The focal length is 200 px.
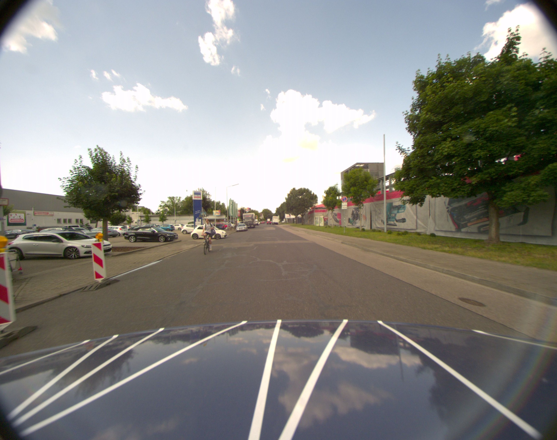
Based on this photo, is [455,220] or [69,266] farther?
[455,220]

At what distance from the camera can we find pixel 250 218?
1798 inches

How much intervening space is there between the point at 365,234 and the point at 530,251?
12.6m

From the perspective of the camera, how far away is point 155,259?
1008cm

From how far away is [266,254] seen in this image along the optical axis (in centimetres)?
991

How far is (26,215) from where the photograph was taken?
173ft

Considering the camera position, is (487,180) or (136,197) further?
(136,197)

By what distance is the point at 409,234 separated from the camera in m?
17.3

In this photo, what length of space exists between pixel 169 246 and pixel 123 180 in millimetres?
5473

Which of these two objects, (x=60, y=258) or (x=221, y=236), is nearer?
(x=60, y=258)

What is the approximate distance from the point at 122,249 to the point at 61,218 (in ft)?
248

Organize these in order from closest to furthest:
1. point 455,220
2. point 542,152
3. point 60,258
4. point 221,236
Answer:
point 542,152 → point 60,258 → point 455,220 → point 221,236

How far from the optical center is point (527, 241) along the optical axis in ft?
30.4

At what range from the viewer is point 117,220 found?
13399 millimetres

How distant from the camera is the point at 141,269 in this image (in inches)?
324

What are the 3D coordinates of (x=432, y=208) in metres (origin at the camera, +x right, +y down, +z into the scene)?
(11.58, -1.01, 14.77)

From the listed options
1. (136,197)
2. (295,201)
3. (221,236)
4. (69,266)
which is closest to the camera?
(69,266)

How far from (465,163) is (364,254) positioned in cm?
564

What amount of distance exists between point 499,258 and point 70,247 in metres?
18.9

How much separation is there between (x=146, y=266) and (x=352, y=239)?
588 inches

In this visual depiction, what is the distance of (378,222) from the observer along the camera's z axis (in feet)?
71.9

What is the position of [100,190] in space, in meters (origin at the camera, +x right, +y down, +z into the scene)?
(-11.45, -2.00, 12.54)

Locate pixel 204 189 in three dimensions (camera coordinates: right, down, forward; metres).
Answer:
(-12.16, -5.27, 31.62)
